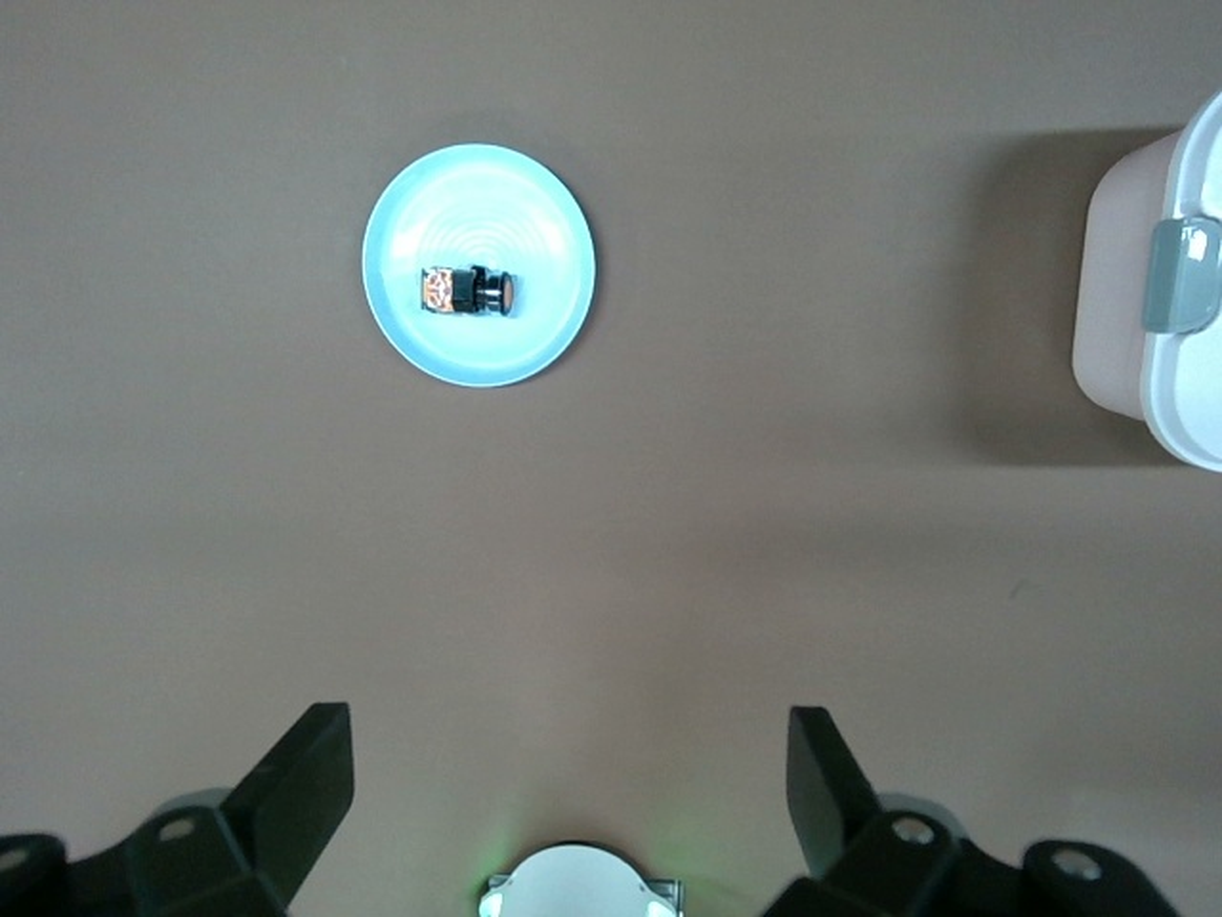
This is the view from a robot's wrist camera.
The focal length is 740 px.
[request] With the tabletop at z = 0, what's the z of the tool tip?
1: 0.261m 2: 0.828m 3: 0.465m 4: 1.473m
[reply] 3
